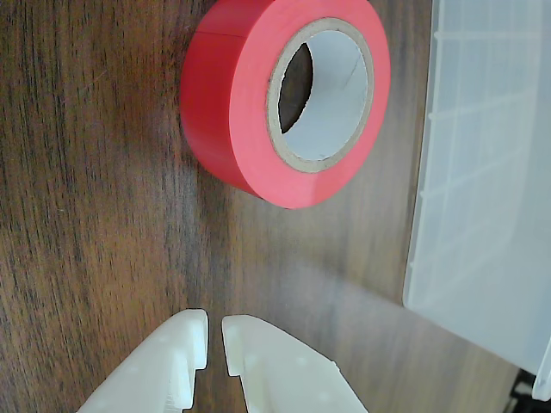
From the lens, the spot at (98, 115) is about 11 cm away.
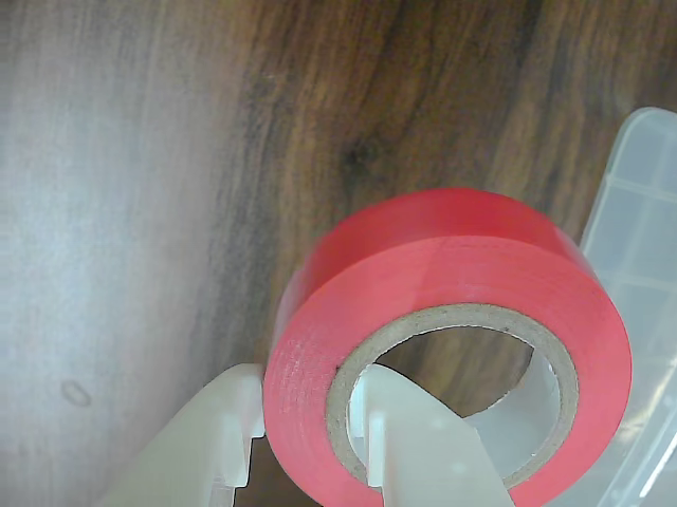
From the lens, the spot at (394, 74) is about 17 cm away.
